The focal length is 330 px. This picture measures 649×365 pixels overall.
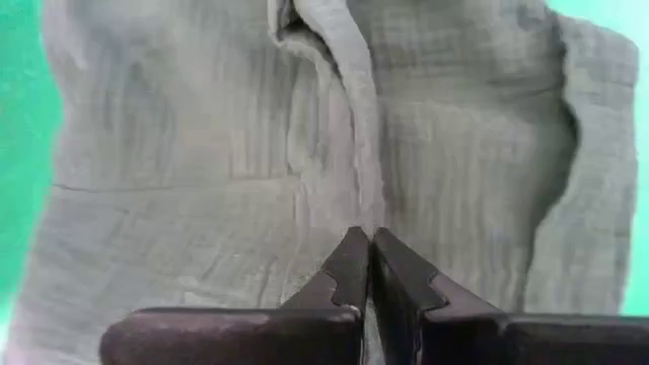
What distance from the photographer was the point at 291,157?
16.2 cm

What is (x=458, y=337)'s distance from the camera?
0.04 m

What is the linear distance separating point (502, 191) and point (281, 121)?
11.0 cm

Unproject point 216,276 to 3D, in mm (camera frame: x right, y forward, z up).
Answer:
(-57, 168, -46)

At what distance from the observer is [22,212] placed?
237mm

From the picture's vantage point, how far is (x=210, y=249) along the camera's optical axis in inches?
6.68

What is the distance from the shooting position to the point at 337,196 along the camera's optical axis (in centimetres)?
15.0

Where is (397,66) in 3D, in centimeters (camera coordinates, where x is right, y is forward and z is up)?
(3.4, 16.0, 5.9)

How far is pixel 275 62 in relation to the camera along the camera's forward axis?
0.17m

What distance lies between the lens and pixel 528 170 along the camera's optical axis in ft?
0.49

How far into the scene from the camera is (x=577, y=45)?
148 mm

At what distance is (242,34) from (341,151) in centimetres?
8.3

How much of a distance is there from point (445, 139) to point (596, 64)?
7.5 cm

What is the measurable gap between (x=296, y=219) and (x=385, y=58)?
8.9cm

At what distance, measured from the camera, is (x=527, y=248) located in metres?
0.15

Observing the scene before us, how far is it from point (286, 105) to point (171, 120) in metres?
0.07

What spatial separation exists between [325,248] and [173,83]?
0.12 meters

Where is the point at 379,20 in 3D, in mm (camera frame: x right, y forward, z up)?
(25, 157, 79)
